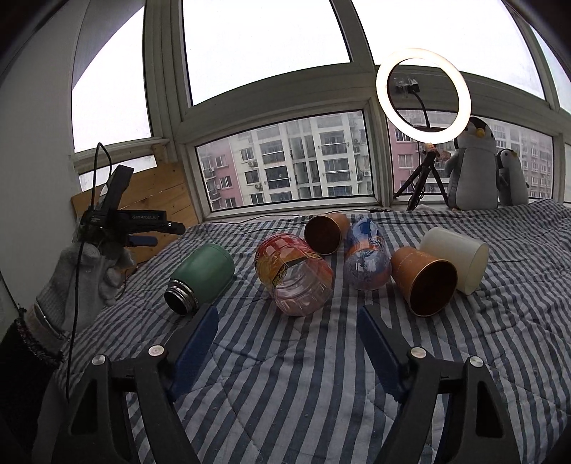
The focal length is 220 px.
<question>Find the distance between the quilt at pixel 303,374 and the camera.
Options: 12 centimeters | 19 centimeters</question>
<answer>19 centimeters</answer>
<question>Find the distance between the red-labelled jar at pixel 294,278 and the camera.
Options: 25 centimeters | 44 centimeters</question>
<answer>25 centimeters</answer>
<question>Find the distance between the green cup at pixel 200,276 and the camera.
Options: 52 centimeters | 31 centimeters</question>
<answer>31 centimeters</answer>
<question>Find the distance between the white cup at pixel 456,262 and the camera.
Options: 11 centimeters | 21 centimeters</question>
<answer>21 centimeters</answer>
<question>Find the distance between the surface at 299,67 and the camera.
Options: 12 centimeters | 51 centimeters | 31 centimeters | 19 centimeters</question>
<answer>51 centimeters</answer>
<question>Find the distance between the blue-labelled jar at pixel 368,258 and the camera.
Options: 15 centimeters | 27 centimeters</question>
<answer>27 centimeters</answer>
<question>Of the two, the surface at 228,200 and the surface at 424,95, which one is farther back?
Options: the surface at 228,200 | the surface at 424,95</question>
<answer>the surface at 228,200</answer>
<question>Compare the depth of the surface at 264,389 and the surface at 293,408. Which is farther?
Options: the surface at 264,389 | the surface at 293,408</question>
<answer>the surface at 264,389</answer>
